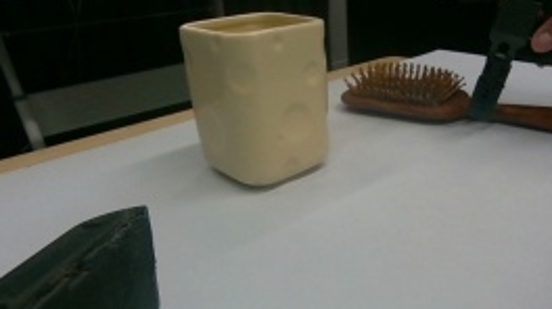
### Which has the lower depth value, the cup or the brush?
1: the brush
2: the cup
2

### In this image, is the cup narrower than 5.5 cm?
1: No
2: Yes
1

